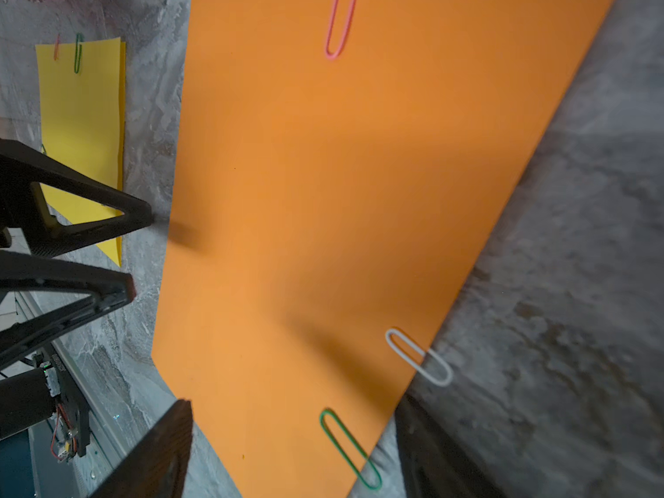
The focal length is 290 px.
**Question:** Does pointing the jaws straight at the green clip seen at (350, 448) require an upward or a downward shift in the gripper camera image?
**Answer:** Down.

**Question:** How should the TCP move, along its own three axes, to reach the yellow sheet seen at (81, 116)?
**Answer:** Left by 18.2 cm, up by 7.0 cm, forward by 20.2 cm.

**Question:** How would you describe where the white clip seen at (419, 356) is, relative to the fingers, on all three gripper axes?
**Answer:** Right by 3.8 cm, up by 1.9 cm, forward by 0.6 cm.

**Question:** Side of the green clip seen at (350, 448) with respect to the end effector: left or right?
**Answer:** Right.

